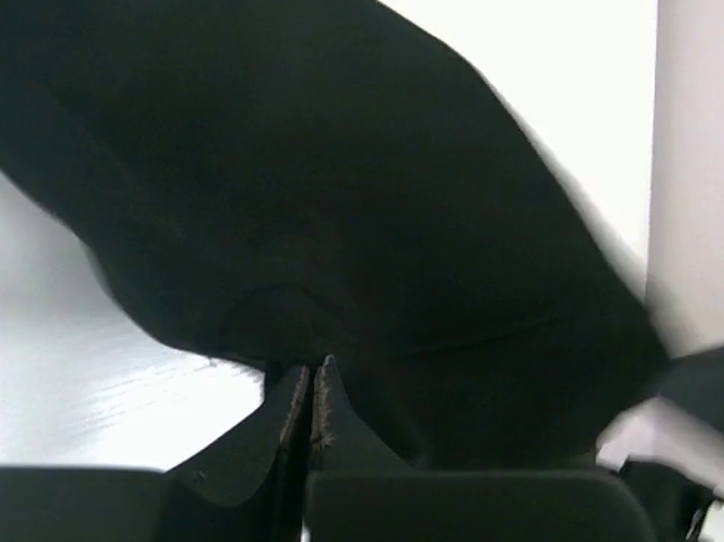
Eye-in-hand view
### Looking at this photo, what's the depth of the surface at (46, 343) (cm)?
about 25.9 centimeters

### I'm trying to figure out if the surface at (50, 364) or the surface at (661, 494) is closer to the camera. Which?
the surface at (50, 364)

### Work out how far the surface at (37, 419) is from the camera's viewpoint. In cm, please.
about 25.9 centimeters

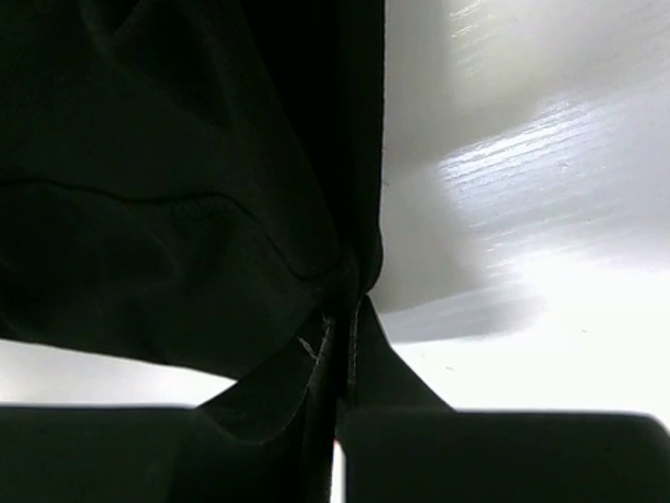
### Looking at this photo, what's the depth of the surface at (258, 326) (cm)?
about 20.7 centimeters

### I'm trying to figure out if the surface at (554, 338) or the surface at (307, 167) is closer to the camera. Which?
the surface at (307, 167)

### Work out how far the surface at (257, 106) is from the camera's viewpoint. In cm, please.
about 14.3 centimeters

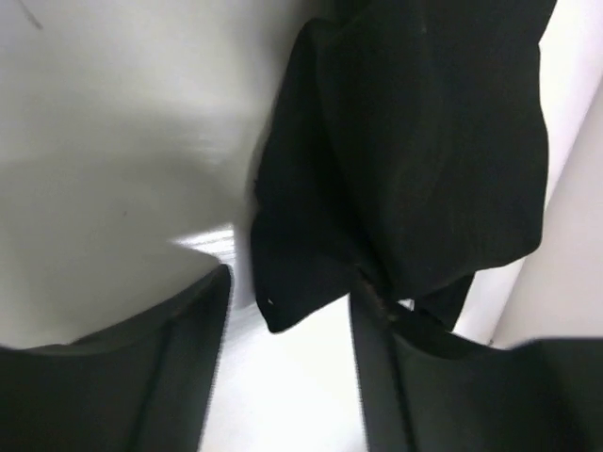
### Looking at this photo, what's the depth of the surface at (77, 285) (cm)?
about 10.8 centimeters

### I'm trying to figure out if the surface at (393, 377) or the surface at (520, 332) is closer to the camera. Which?
the surface at (393, 377)

### Work out how far the surface at (549, 31) is from the camera's viewpoint. In cm, please.
about 31.9 centimeters

